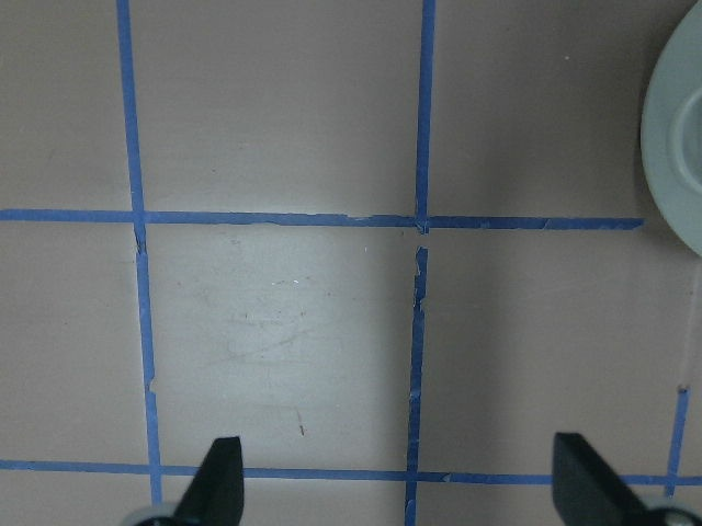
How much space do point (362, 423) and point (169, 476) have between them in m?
0.189

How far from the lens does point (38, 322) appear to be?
448 mm

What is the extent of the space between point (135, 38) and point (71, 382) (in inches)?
11.93

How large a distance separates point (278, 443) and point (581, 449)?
1.239ft

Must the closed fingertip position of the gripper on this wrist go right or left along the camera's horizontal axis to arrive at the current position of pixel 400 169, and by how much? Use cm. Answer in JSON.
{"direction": "right", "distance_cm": 2.6}

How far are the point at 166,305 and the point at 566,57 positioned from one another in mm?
386

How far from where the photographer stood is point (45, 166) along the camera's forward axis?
0.420 metres

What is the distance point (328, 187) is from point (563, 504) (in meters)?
0.319

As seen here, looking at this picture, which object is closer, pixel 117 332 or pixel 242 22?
pixel 242 22

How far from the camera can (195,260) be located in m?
0.434

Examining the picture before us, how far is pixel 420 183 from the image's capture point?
16.43 inches

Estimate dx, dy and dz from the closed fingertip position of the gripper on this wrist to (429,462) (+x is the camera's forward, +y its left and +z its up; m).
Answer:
(0.309, -0.057, -0.125)

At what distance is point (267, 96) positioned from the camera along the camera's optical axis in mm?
406

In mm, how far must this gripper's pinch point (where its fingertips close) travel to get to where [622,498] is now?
68

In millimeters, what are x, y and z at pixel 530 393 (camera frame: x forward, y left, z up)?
(453, -157, -115)

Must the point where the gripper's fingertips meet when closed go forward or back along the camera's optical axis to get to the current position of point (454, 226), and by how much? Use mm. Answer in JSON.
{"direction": "forward", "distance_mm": 264}

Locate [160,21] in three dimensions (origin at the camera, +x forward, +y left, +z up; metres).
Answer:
(0.396, 0.151, 0.190)

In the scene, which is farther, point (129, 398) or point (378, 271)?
point (129, 398)

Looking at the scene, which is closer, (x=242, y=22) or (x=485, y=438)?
(x=242, y=22)

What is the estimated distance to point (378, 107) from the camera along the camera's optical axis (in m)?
0.406

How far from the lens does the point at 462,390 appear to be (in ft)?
1.489

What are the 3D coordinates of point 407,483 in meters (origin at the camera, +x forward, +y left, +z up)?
(0.473, -0.050, -0.204)

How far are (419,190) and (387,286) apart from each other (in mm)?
86

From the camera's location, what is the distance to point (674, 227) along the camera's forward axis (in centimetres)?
38.5

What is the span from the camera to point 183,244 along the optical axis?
1.416 ft
